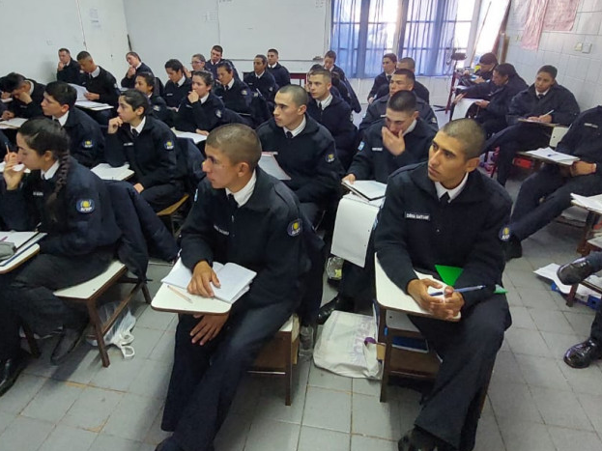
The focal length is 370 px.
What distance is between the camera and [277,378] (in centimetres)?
225

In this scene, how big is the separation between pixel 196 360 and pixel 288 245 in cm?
69

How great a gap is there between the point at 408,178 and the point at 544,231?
273 cm

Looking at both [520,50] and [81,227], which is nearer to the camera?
[81,227]

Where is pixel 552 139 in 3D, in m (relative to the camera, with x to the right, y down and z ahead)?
(2.60, -0.93, 4.02)

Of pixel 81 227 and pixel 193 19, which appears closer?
pixel 81 227

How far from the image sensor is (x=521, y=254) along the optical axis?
348 cm

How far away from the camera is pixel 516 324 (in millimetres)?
2705

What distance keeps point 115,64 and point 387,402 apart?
30.4 ft

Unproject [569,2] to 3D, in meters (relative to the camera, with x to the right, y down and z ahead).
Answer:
(3.10, -2.62, 4.29)

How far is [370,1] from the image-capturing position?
7578 millimetres

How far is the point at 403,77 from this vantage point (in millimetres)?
3617

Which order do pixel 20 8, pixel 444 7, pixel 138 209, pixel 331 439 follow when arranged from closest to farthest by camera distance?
1. pixel 331 439
2. pixel 138 209
3. pixel 20 8
4. pixel 444 7

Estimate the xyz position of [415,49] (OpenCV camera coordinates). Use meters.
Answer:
(2.43, -3.84, 7.86)

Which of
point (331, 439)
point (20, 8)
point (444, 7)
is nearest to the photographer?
point (331, 439)

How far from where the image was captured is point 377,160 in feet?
9.59

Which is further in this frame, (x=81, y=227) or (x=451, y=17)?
(x=451, y=17)

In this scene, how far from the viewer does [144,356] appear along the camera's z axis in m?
2.34

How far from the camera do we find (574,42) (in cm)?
426

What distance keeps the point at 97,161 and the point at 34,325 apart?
73.7 inches

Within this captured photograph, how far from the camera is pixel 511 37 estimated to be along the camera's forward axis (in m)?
6.06

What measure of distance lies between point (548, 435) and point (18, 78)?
19.0 feet

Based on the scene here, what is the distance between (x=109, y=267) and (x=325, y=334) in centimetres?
138
